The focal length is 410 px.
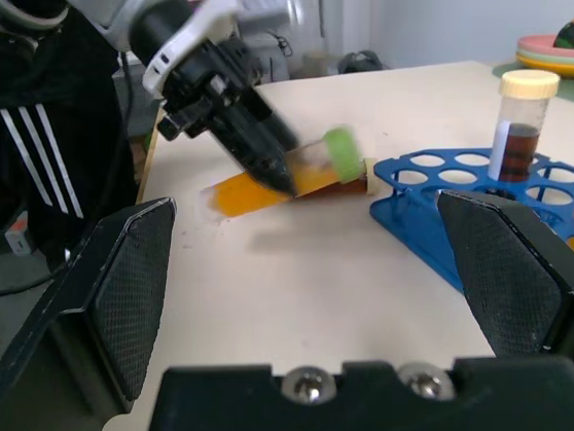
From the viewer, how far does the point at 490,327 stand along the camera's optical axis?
0.082m

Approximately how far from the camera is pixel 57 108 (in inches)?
31.51

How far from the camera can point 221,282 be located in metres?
0.287

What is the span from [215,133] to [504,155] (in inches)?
7.96

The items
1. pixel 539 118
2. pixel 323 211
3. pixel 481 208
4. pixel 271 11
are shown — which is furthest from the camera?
pixel 323 211

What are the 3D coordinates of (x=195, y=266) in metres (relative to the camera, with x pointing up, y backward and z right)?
(-0.038, -0.303, -0.068)

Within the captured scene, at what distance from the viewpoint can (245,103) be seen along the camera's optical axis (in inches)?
10.74

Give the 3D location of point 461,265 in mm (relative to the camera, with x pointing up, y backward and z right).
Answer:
(-12, -96, 40)

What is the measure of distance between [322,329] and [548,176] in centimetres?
21.8

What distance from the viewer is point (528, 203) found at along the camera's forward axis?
273 millimetres

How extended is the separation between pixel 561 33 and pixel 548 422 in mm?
810

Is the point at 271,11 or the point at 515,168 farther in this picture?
the point at 515,168

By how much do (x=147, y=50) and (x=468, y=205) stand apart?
0.223 metres

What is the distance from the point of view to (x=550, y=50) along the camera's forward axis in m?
0.615

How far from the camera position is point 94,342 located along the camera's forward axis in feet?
0.202

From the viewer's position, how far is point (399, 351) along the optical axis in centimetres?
23.2

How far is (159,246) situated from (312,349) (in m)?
0.169

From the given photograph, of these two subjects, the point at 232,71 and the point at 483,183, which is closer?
the point at 232,71

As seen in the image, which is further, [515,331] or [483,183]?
[483,183]

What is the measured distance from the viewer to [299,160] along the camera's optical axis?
254 millimetres

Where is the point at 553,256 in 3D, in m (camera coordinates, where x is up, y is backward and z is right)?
(-0.007, -0.068, 0.044)

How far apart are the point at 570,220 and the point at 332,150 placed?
15.2 centimetres

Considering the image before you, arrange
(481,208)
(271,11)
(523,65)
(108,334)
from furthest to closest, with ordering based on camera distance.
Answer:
(523,65)
(271,11)
(481,208)
(108,334)
